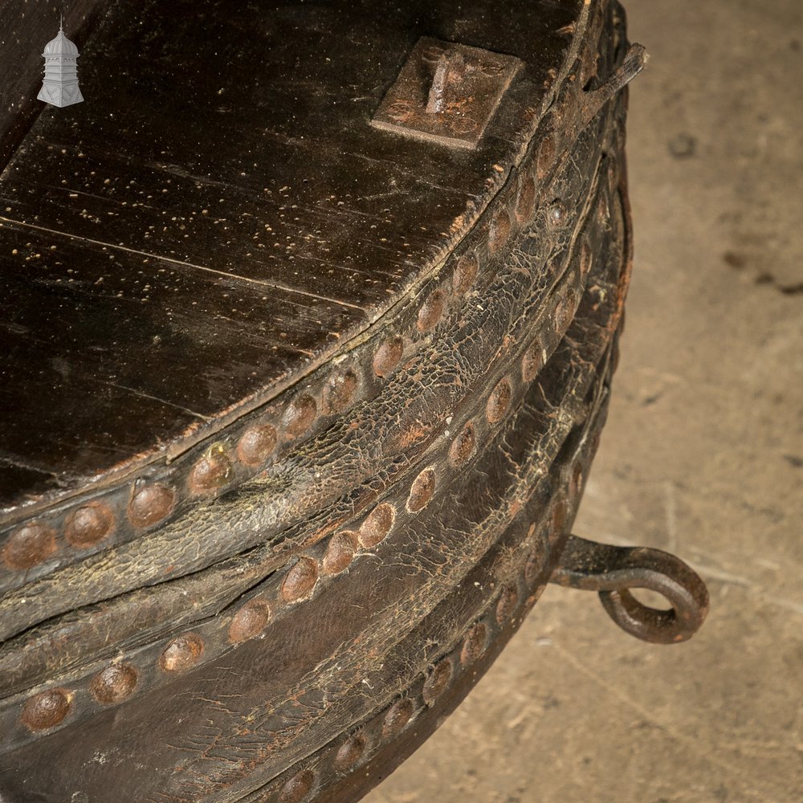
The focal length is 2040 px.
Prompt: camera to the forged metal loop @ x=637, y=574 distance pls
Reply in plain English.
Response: Looking through the camera, the forged metal loop @ x=637, y=574 is about 101.2 cm away.

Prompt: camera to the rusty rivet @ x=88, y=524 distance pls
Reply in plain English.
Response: Looking through the camera, the rusty rivet @ x=88, y=524 is about 76.8 cm away.

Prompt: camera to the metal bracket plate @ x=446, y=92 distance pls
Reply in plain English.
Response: Looking through the camera, the metal bracket plate @ x=446, y=92 is about 89.4 cm away.

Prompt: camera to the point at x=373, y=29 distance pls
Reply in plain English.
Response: Looking through the camera, the point at x=373, y=29 is about 92.9 cm away.

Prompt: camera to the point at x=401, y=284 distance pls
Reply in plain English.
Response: Looking through the camera, the point at x=401, y=284 is about 82.9 cm away.

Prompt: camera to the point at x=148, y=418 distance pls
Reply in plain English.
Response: Looking through the camera, the point at x=148, y=418 is about 78.2 cm away.

